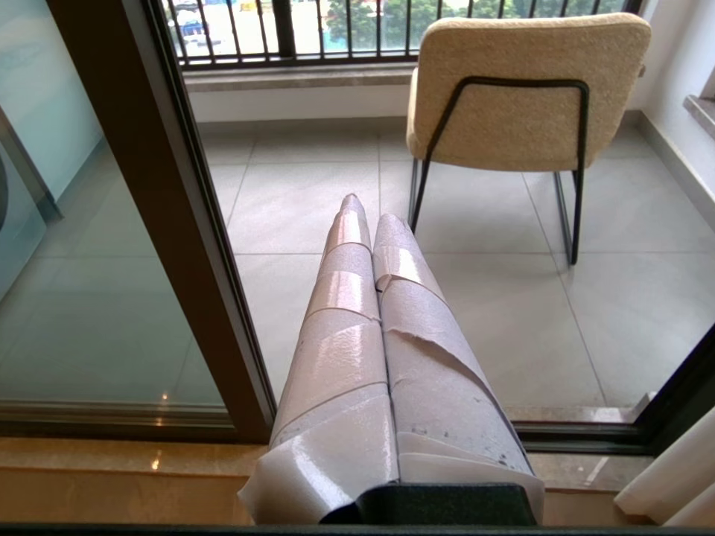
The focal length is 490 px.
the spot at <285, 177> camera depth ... 207 cm.
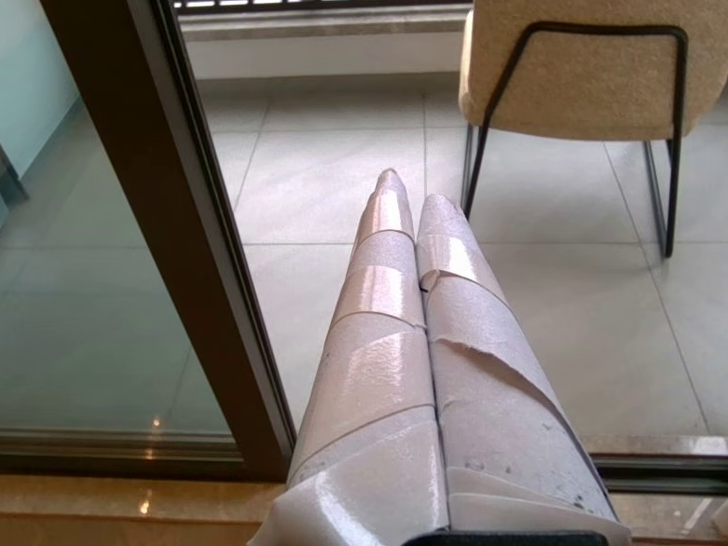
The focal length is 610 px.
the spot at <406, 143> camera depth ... 206 cm.
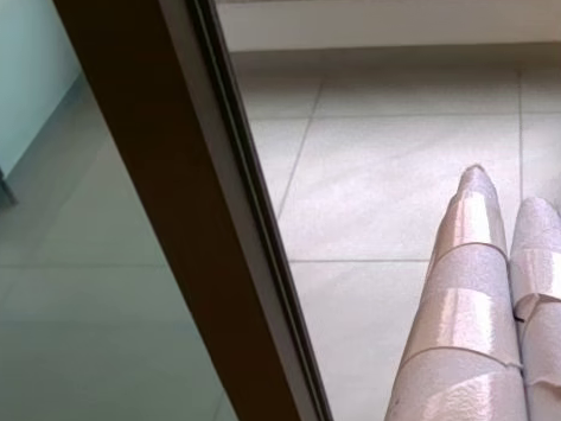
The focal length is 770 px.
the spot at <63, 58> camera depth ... 66 cm.
